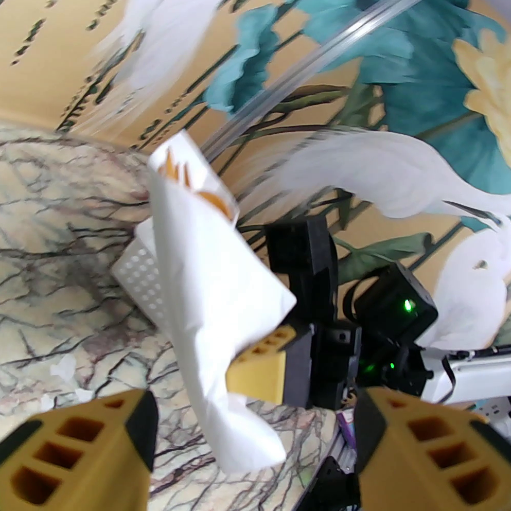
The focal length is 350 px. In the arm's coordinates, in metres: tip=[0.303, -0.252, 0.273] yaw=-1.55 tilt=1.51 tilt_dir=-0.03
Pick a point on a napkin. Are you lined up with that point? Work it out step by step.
Napkin: pixel (224, 299)
Where the gripper would land if lowered vertically: (27, 473)
Gap right in the picture ≈ 0.022 m
Gap up in the picture ≈ 0.087 m
Picture right, in the arm's axes = (cos(yaw), sin(yaw)) = (cos(-1.55), sin(-1.55)) = (0.021, -1.000)
Picture up, in the arm's axes = (-sin(yaw), cos(yaw)) = (1.000, 0.021)
Move = gap right × picture right + gap up × picture up = 0.022 × (0.021, -1.000) + 0.087 × (1.000, 0.021) = (0.087, -0.020) m
Target = tip + move = (0.303, -0.252) + (0.087, -0.020) = (0.390, -0.272) m
Length of the move = √(0.087² + (-0.020)²) = 0.089 m
Lined up (within 0.02 m)? 0.089 ≥ 0.02, so no
